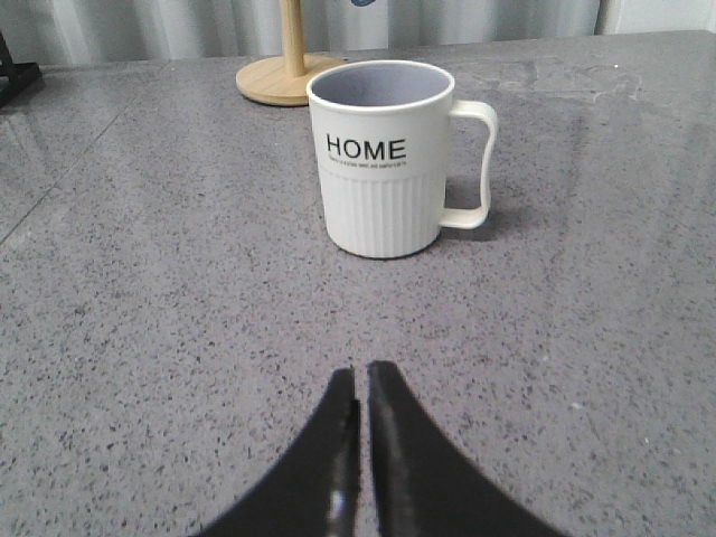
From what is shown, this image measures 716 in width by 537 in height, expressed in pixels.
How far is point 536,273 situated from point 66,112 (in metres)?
0.503

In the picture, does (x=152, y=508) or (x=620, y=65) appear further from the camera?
(x=620, y=65)

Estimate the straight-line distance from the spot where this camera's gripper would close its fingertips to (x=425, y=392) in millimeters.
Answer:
145

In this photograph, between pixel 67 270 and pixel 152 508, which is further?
pixel 67 270

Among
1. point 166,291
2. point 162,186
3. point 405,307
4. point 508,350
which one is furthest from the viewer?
point 162,186

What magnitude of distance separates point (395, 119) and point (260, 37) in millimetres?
516

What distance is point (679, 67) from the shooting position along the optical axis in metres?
0.596

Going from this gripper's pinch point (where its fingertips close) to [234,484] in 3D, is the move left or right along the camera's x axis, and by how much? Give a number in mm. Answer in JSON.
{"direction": "left", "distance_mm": 51}

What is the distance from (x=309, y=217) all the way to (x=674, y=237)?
0.767 ft

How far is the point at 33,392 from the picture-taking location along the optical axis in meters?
0.267

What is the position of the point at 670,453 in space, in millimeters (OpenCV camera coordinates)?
(128, 80, 224)

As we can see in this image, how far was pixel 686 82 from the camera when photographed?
0.561 metres

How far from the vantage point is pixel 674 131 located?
0.470 metres

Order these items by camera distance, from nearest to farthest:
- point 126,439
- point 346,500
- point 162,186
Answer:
point 346,500, point 126,439, point 162,186

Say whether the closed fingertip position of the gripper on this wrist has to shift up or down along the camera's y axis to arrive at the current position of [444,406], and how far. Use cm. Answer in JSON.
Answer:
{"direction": "down", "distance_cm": 3.6}

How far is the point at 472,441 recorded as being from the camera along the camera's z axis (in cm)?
23.3

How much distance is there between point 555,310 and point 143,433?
0.697 ft

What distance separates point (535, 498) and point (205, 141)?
0.402 m

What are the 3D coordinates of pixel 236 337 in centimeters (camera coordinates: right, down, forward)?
(-6.2, 4.3, 29.1)

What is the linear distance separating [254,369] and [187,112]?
0.371m

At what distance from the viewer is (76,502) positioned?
8.63 inches

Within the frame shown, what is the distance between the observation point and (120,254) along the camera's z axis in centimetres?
35.7

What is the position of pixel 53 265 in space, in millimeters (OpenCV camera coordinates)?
(-191, 6, 351)

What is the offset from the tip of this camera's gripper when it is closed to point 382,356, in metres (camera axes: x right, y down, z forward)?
(0.011, 0.018, 0.158)

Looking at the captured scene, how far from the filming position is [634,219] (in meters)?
0.363

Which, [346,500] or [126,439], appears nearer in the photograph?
[346,500]

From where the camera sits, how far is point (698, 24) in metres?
0.707
